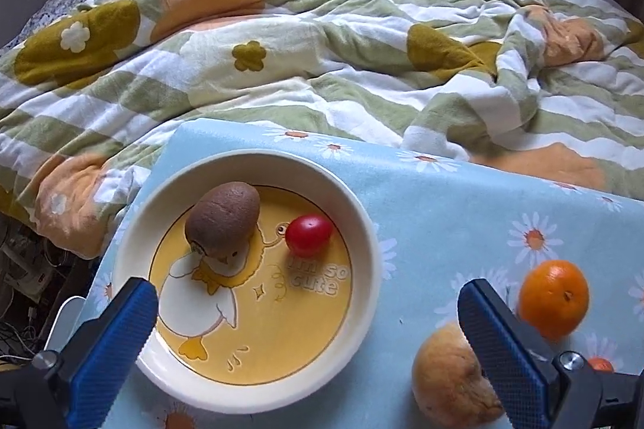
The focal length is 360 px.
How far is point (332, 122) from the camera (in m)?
0.540
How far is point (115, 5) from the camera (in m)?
0.677
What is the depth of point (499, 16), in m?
0.678
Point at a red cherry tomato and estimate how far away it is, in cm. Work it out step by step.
Location: (308, 235)
Endpoints: (294, 255), (320, 214)
Size in pixels = √((320 - 294)² + (255 - 214)²) = 49 px
True size ≈ 3.5 cm
Distance from the camera = focal length × true size / size in pixels = 360 × 3.5 / 49 = 25.7 cm
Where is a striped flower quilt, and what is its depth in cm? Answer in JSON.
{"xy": [303, 60], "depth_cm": 64.9}
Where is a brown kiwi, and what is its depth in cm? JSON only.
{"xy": [223, 216], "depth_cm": 25.8}
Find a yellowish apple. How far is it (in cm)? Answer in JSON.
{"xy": [448, 380], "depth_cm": 16.4}
